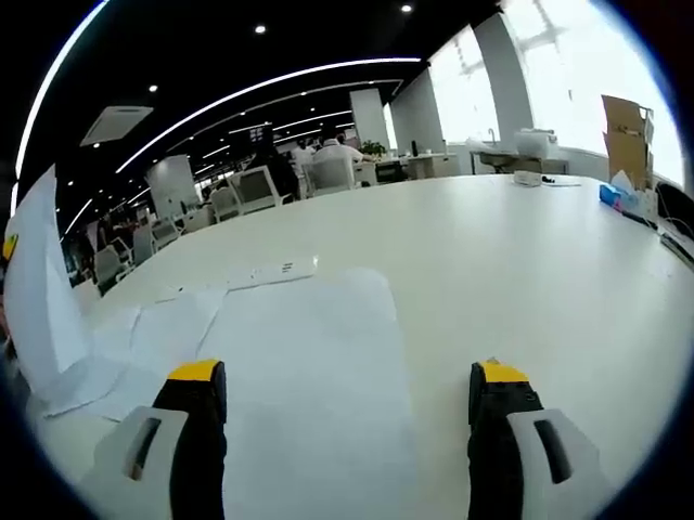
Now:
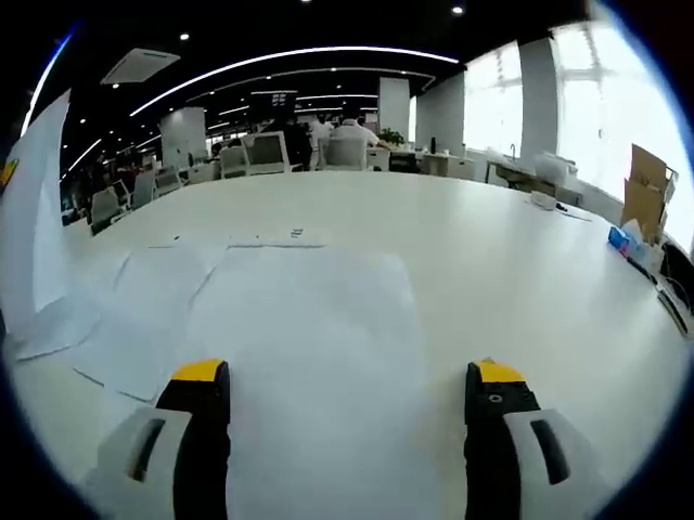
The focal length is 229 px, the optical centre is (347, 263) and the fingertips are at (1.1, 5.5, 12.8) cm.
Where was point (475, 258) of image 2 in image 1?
[466, 254]
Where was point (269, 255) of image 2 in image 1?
[264, 292]
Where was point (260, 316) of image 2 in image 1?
[260, 349]
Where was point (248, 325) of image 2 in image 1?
[251, 358]
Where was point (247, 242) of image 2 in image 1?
[244, 283]
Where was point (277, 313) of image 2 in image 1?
[274, 344]
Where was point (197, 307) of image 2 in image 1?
[205, 351]
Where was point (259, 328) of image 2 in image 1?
[260, 359]
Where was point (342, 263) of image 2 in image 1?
[330, 288]
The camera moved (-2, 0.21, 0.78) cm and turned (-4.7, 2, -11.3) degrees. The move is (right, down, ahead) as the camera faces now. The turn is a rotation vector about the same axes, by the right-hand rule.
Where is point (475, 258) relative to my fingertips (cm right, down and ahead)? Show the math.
Same point in image 1: (466, 254)
Lens distortion: too large to triangulate
Depth ≈ 22.5 cm
Right of the camera ≈ 14.2 cm
Down from the camera ≈ -0.5 cm
From the fingertips = (right, down, depth) − fingertips = (14.2, -0.5, 22.5) − (1.1, 5.5, 12.8) = (13.1, -6.0, 9.7) cm
Would the fingertips close on that exact spot? no
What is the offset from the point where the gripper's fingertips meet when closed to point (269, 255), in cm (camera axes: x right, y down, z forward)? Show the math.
Same point in image 1: (264, 292)
Lens distortion: too large to triangulate
Depth ≈ 23.2 cm
Right of the camera ≈ -8.3 cm
Down from the camera ≈ -0.9 cm
From the fingertips = (right, down, depth) − fingertips = (-8.3, -0.9, 23.2) − (1.1, 5.5, 12.8) = (-9.4, -6.4, 10.4) cm
Would the fingertips close on that exact spot? no
